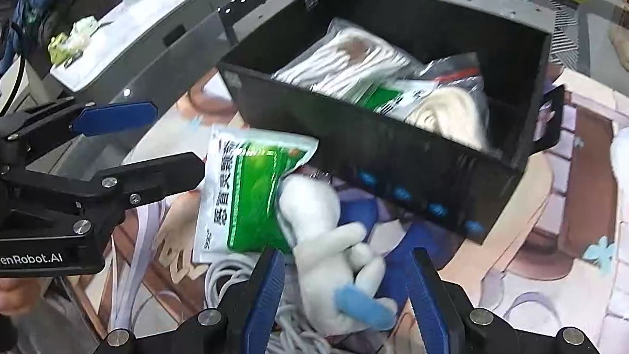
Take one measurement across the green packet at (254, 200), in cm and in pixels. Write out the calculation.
True span ≈ 7.0 cm
Opposite edges: (247, 252), (265, 130)
Span in the image = sqrt((265 - 247)^2 + (252 - 130)^2) = 123 px
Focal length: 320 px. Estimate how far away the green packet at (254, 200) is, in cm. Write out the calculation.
Depth = focal length * true span / span in the image = 320 * 7.0 / 123 = 18.2 cm
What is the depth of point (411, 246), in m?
0.17
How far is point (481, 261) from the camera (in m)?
0.16
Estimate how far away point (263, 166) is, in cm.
17.4
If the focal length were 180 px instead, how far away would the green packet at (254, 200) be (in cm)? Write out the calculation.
Depth = focal length * true span / span in the image = 180 * 7.0 / 123 = 10.2 cm
